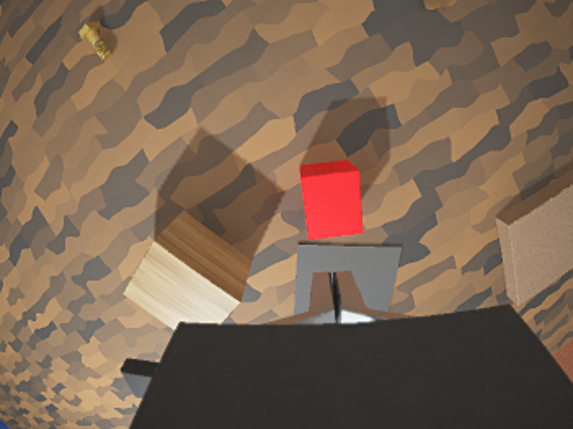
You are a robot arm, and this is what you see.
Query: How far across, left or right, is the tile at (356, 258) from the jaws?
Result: Right by 34 millimetres
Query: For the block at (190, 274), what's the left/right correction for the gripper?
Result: Left by 82 millimetres
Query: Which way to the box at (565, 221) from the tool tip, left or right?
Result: Right
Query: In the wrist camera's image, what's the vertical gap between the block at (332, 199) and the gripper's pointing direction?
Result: Up by 11 millimetres
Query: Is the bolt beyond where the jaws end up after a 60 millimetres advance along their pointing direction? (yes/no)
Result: Yes
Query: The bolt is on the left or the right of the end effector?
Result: Left
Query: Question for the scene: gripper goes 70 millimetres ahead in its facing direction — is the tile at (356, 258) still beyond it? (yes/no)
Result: Yes
